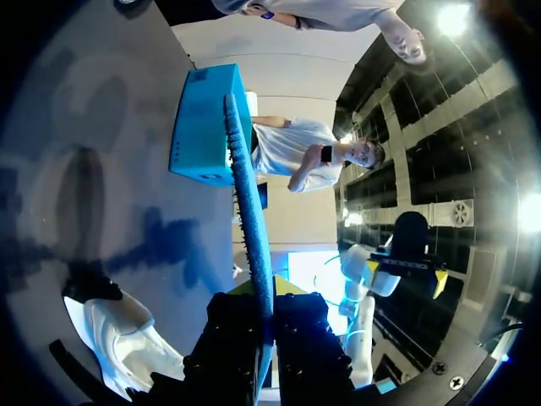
Straight-line distance, pixel x=158, y=213 to pixel x=316, y=231, in meters?
2.24 m
Report the point-to-point distance between pixel x=305, y=281 and pixel x=318, y=85. (in meters)
2.45 m
Guess how far pixel x=332, y=109 is from the lens. (in meters)
2.18 m
Compare the depth of pixel x=158, y=213 and pixel x=318, y=85. Which is farther?
Pixel x=318, y=85
What is the distance between pixel x=332, y=109 and pixel x=280, y=264, measured point to point, in meters?
2.30 m
